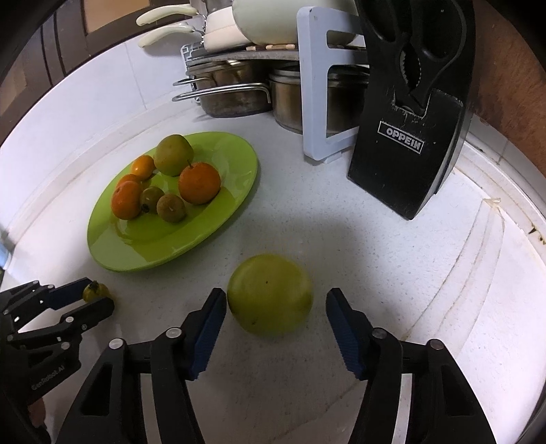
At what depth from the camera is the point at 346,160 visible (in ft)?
0.74

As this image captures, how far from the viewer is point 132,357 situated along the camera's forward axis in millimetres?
57

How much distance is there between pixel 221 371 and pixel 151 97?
1.767 feet

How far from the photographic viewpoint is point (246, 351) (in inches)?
4.59

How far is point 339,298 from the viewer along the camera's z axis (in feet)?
0.32

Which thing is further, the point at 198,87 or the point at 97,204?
the point at 198,87

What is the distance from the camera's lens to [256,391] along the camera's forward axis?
0.10 meters

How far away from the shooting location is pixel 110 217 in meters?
0.19

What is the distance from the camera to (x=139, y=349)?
62mm

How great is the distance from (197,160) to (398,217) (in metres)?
0.24

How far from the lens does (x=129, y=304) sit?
5.45 inches

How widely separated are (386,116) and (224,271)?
0.18m

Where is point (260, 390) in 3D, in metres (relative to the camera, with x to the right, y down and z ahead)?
(-0.010, 0.094, 0.101)

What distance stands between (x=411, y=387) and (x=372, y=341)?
0.08m

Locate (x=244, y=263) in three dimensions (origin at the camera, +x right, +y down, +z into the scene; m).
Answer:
(-0.018, 0.016, 0.112)

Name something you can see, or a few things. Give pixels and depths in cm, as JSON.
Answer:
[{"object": "big green fruit", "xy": [270, 294], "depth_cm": 9.7}]

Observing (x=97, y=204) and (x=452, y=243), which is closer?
(x=452, y=243)
